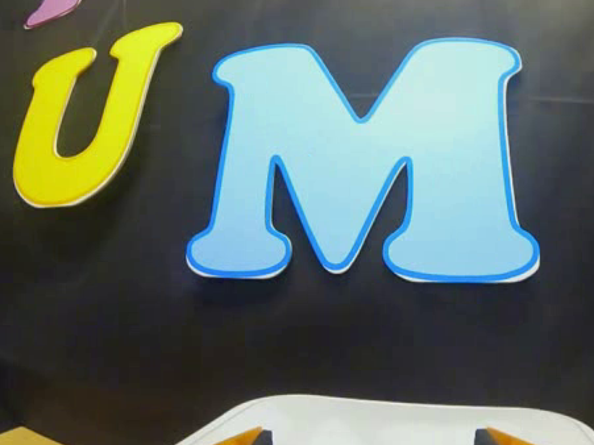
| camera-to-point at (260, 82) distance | 17.7 in |
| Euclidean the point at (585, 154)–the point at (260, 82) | 14.2 in |
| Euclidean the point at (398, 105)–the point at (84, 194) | 15.7 in |
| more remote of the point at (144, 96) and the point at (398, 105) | the point at (144, 96) |
